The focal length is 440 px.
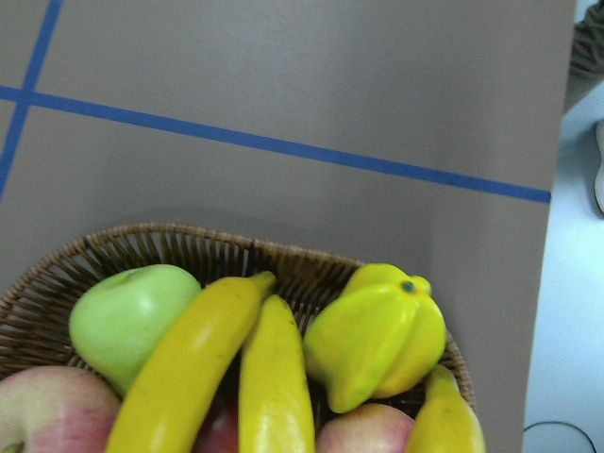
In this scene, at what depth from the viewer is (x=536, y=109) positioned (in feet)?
1.108

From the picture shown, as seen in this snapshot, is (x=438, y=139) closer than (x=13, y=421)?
No

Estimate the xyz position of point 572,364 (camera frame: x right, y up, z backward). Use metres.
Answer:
(0.730, -0.378, -1.172)

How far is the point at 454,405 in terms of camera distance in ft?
0.740

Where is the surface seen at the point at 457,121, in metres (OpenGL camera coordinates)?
(0.119, 0.079, -0.333)

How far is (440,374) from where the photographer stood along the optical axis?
252 mm

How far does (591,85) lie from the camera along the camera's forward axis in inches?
36.68

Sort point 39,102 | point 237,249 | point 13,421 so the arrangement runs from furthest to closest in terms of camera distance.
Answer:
point 39,102 → point 237,249 → point 13,421

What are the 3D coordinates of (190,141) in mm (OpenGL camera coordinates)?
(-82, 62, -320)

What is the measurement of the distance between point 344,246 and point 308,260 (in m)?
0.052

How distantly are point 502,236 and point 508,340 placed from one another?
0.075m

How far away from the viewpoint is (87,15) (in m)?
0.326

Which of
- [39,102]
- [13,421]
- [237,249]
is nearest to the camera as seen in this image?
[13,421]

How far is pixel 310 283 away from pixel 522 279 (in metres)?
0.160

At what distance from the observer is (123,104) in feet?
1.050

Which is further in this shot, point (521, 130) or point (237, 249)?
point (521, 130)

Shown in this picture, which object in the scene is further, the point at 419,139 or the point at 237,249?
the point at 419,139

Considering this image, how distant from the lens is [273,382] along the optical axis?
225mm

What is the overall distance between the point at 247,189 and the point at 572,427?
49.74 inches

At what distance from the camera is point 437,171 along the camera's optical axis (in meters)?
0.328

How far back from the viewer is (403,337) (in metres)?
0.216

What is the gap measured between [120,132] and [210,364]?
0.639 ft

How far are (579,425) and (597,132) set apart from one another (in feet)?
2.654
